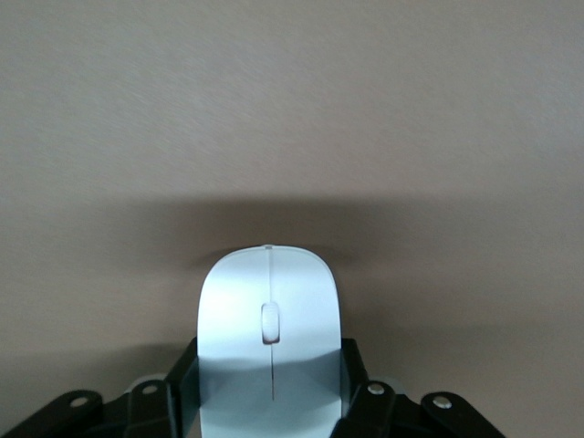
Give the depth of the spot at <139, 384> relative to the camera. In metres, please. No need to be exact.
0.12 metres
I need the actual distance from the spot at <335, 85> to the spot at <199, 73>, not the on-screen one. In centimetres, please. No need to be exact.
5 centimetres
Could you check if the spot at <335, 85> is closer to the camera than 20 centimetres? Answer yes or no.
yes
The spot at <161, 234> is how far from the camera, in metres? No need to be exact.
0.15 metres
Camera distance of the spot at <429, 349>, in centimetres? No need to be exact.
17 centimetres
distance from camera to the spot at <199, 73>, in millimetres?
137 millimetres
